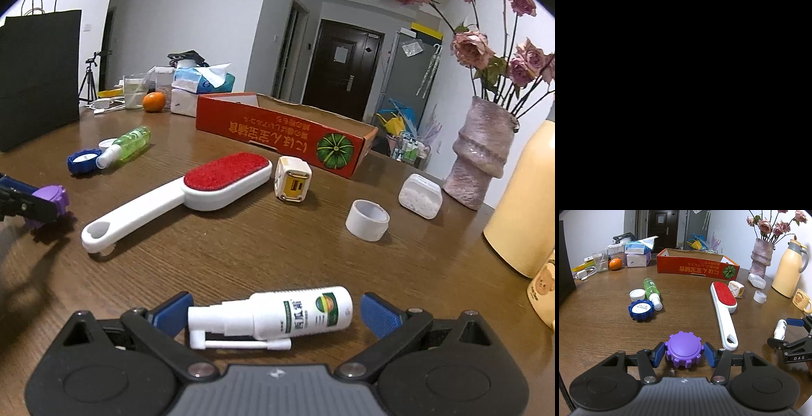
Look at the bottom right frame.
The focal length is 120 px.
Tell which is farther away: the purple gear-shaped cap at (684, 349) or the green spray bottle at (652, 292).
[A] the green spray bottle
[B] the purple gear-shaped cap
[A] the green spray bottle
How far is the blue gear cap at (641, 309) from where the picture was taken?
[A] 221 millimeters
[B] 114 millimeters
[A] 221 millimeters
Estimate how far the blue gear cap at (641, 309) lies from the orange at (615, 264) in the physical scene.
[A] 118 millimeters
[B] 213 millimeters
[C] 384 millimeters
[C] 384 millimeters
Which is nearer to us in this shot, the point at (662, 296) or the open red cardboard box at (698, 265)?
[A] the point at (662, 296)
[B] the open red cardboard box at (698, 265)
[A] the point at (662, 296)
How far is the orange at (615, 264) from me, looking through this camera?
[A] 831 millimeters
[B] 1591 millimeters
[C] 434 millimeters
[C] 434 millimeters
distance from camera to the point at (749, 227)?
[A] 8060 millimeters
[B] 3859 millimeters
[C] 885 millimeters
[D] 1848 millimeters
[C] 885 millimeters
